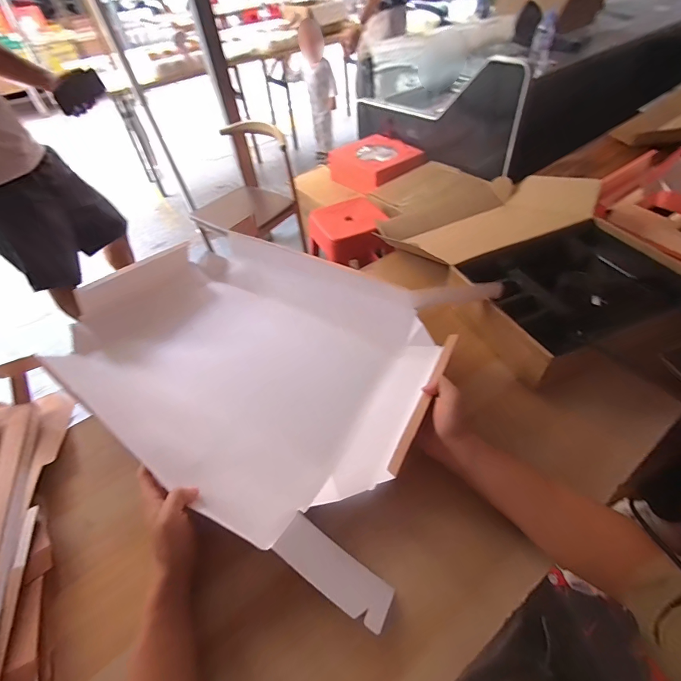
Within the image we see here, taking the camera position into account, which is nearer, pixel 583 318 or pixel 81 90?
pixel 583 318

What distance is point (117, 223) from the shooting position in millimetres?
1589

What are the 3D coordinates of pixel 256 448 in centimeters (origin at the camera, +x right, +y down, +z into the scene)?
(-12.6, 16.2, 54.8)

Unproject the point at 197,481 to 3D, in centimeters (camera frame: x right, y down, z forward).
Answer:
(-19.0, 18.7, 48.4)

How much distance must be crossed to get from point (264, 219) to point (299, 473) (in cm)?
177.9

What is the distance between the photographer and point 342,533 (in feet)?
1.53

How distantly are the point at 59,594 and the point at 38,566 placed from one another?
0.04 metres

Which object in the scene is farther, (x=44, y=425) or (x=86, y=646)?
(x=44, y=425)

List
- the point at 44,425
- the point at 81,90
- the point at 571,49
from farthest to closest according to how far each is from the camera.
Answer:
the point at 571,49
the point at 81,90
the point at 44,425

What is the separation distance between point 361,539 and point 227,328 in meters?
0.49

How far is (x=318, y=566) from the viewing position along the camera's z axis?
43.1cm

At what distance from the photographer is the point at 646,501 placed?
92.2 cm

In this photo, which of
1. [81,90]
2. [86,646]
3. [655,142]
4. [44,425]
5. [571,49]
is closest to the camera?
[86,646]

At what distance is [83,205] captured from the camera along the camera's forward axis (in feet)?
4.61

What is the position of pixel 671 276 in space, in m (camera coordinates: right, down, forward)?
(0.568, -0.111, 0.625)

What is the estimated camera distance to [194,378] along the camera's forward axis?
64.7cm

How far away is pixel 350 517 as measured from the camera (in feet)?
1.57

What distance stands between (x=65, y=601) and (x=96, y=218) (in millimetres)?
1470

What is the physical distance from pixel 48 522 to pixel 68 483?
0.06m

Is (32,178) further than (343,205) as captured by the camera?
No

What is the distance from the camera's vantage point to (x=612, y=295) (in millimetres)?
633

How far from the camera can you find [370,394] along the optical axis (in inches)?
23.81

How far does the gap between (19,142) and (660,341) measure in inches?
69.04
